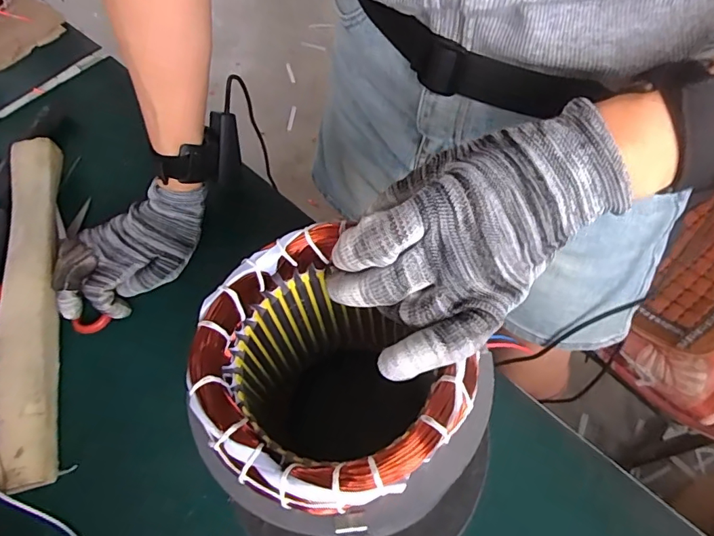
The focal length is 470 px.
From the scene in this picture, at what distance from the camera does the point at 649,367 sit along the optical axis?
594 millimetres

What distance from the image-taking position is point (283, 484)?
0.197 m

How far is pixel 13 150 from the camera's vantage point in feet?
1.566

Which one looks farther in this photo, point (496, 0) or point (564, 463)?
point (564, 463)

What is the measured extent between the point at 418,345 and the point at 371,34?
26.0 cm

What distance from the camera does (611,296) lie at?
0.447 m

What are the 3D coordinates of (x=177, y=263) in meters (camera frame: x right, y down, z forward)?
(-0.168, -0.004, 0.438)

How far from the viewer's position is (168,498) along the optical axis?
0.362m

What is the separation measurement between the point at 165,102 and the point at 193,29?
63 mm

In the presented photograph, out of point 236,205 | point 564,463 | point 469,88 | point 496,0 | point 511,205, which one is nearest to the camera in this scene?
point 511,205

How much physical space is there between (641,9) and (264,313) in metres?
0.267

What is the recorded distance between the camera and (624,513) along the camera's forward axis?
33.8cm

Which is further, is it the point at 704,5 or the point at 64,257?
the point at 64,257

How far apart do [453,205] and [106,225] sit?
36.6 centimetres

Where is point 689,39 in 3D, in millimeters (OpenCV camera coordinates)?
(183, -126, 261)

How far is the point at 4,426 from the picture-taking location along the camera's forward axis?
1.161 feet

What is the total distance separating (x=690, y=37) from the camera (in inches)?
10.26

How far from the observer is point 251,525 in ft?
1.124

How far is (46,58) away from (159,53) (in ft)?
1.275

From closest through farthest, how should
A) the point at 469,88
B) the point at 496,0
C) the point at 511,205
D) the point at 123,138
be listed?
the point at 511,205, the point at 496,0, the point at 469,88, the point at 123,138

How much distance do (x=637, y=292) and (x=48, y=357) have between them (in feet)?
1.711

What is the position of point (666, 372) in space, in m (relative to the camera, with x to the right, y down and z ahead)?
(0.371, 0.124, 0.580)
